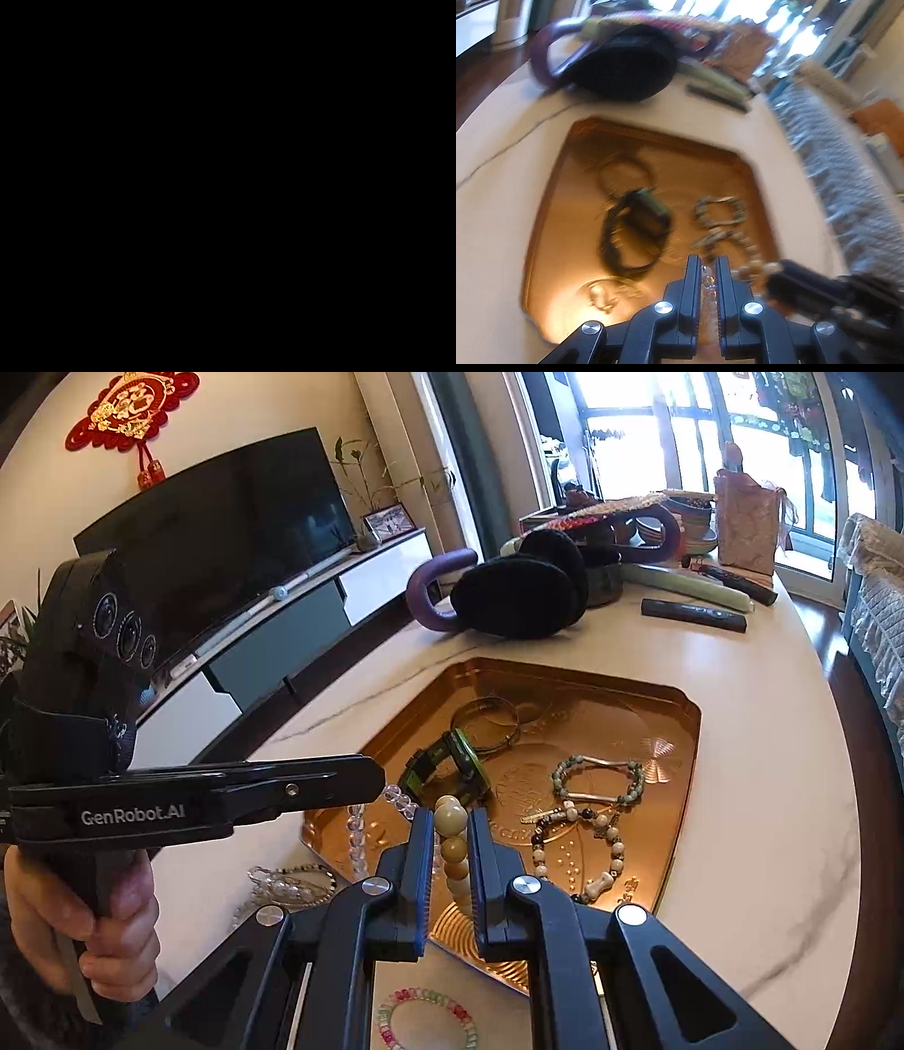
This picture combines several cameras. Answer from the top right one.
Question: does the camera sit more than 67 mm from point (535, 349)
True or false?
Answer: true

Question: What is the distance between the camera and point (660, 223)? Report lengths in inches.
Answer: 7.7 in

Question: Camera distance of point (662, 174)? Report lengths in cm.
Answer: 27.8 cm

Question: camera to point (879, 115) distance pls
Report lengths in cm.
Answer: 113.3 cm

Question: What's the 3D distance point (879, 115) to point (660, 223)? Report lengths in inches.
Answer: 68.6 in

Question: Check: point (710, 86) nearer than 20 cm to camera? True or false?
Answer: false

